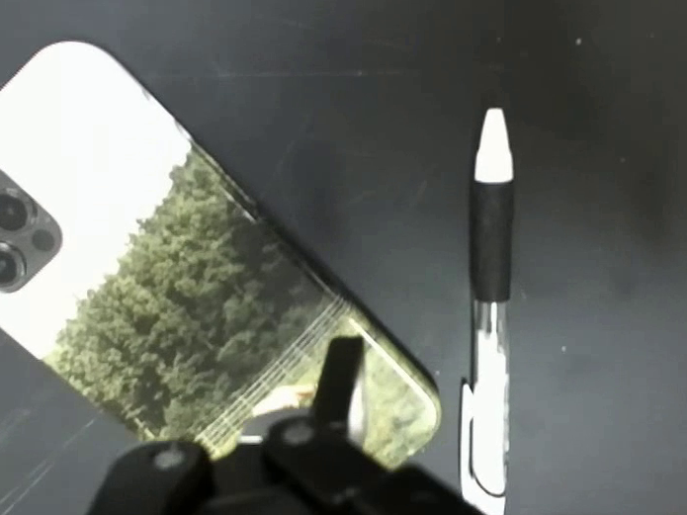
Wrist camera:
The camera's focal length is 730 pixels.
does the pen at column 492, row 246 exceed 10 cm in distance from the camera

Yes.

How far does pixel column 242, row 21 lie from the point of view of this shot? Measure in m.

0.194 m.

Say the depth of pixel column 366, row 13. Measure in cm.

19.2 cm.

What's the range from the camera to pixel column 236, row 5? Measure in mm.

193 mm.

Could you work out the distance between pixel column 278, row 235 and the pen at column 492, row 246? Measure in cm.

6.0 cm.

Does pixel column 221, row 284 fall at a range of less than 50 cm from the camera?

Yes.

